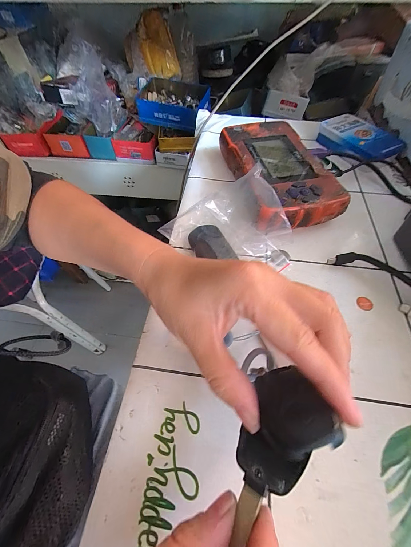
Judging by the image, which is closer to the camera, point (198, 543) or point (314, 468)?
point (198, 543)

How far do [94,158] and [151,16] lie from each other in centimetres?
35.5

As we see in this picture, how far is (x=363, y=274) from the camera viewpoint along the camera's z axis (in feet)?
0.753

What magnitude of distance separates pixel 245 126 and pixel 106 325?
2.952ft

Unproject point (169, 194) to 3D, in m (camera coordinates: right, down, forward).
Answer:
(-0.096, -0.212, 0.620)

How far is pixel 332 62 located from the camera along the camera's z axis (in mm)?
517

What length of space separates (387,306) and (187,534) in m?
0.221

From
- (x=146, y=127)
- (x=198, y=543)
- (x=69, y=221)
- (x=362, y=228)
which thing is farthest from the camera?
(x=146, y=127)

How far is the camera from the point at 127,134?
56.1 cm

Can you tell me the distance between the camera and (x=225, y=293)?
11.7cm

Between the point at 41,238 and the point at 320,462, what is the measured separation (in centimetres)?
29.0

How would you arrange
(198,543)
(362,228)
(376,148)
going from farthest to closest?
(376,148) > (362,228) > (198,543)

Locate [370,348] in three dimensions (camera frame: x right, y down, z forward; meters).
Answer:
(0.135, 0.062, 0.190)

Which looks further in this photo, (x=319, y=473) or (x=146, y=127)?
(x=146, y=127)

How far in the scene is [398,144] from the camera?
0.310 metres

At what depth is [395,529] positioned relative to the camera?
0.132 metres

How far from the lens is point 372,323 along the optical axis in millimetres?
202

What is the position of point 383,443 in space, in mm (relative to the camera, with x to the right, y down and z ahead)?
(118, 113, 154)

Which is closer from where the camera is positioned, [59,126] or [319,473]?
[319,473]

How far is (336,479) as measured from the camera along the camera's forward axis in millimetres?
144

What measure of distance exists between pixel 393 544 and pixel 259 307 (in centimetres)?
15.7

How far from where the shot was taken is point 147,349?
7.37 inches

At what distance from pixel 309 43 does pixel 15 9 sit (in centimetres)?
80.1
